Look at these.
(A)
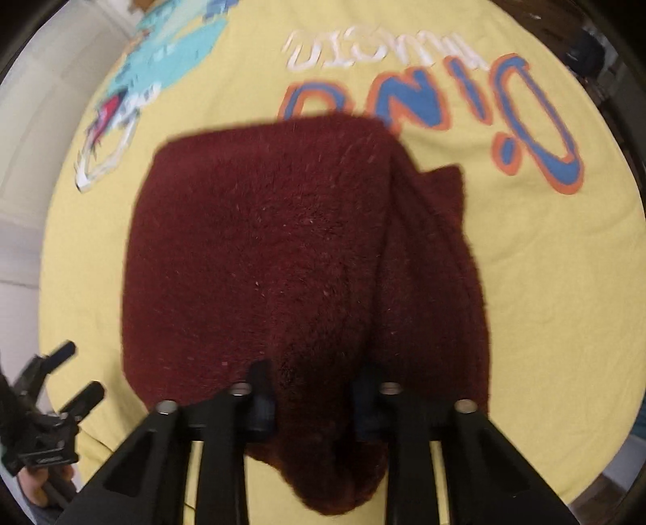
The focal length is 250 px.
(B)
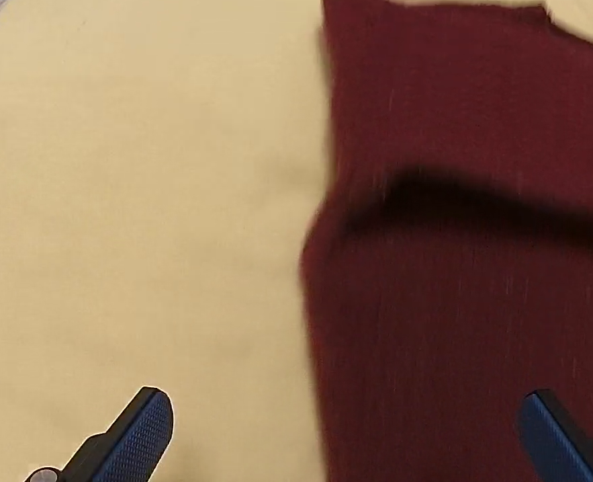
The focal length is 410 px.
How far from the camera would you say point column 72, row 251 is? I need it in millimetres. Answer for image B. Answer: about 230mm
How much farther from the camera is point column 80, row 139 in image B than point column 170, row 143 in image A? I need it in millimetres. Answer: 94mm
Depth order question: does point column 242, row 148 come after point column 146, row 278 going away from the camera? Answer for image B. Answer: yes
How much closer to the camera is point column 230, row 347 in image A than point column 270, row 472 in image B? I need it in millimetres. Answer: 39mm
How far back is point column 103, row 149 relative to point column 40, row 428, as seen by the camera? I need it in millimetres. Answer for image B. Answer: about 88mm
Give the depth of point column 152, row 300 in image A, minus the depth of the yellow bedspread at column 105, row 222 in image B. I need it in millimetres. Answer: -85mm
